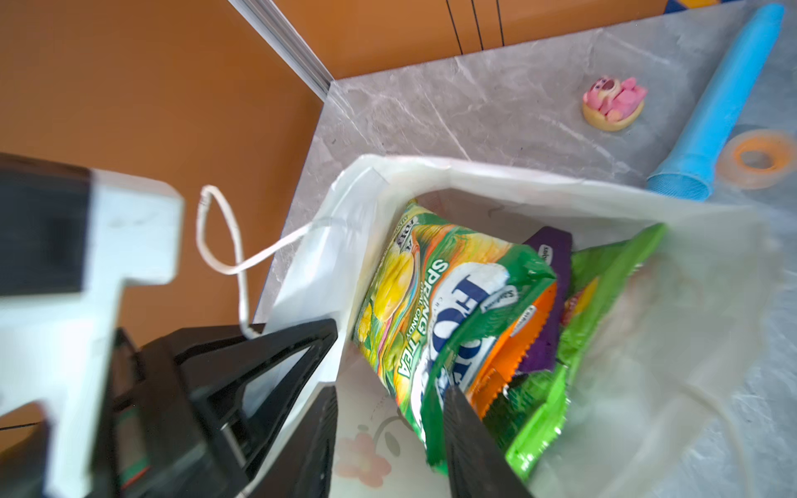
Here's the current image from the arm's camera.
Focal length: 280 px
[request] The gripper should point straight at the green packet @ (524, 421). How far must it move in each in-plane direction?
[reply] Right: 7.4 centimetres, down: 6.0 centimetres
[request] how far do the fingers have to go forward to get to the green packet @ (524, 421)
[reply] 3.1 centimetres
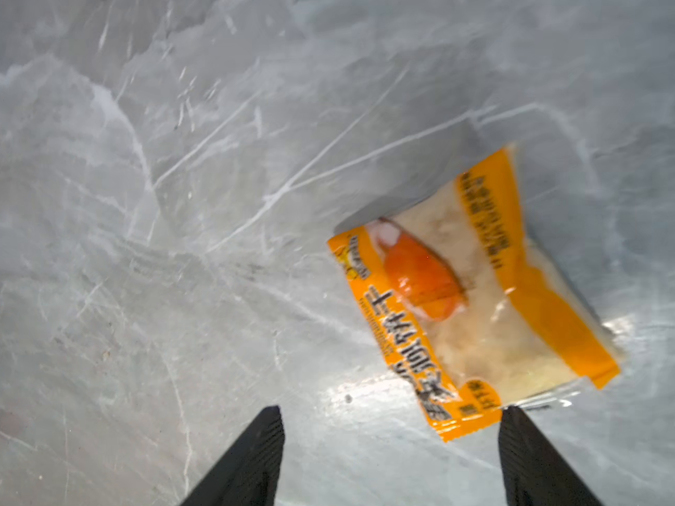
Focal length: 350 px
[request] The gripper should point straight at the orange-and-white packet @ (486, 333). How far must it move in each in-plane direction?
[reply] Right: 3.2 centimetres, up: 1.0 centimetres
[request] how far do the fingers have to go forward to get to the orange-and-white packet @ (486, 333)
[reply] 2.2 centimetres
